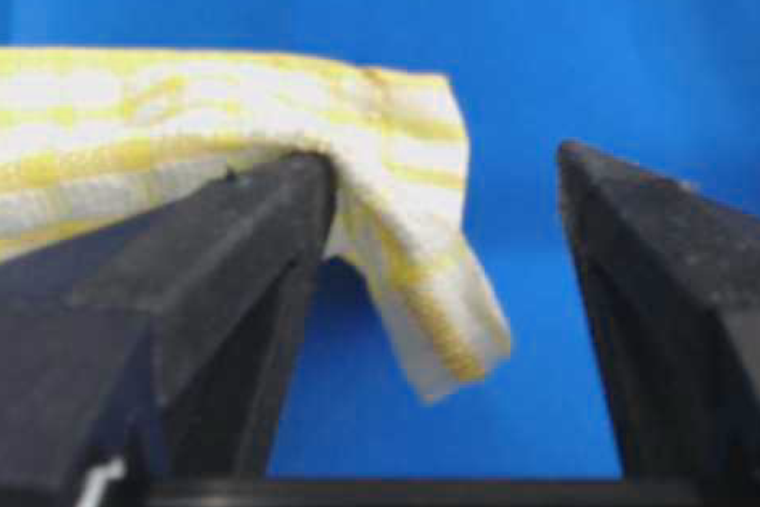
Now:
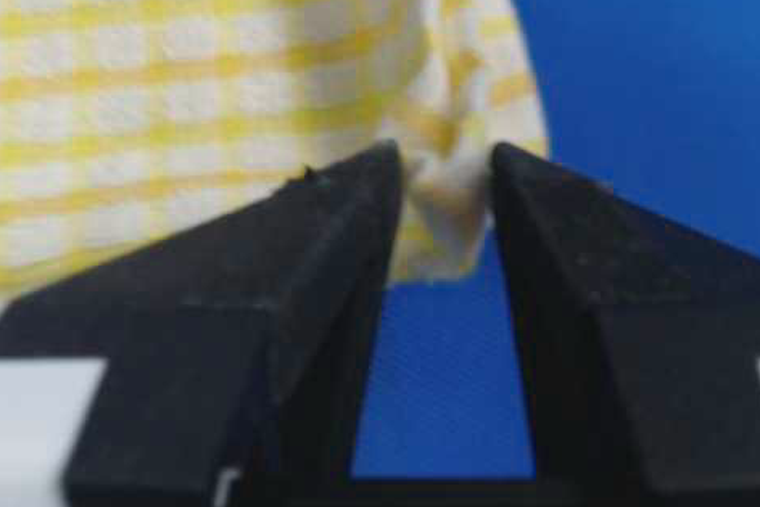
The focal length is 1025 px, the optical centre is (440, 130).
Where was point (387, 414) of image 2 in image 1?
out of view
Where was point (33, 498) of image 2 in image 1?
out of view
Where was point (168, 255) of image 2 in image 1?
on the gripper
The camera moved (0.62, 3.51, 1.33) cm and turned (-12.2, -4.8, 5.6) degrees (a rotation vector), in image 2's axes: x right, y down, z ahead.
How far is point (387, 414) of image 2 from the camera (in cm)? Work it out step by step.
Same point in image 1: out of view, so can't triangulate
Depth ≈ 18.9 cm
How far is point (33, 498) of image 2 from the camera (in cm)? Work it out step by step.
Same point in image 1: out of view, so can't triangulate
Depth ≈ 6.6 cm
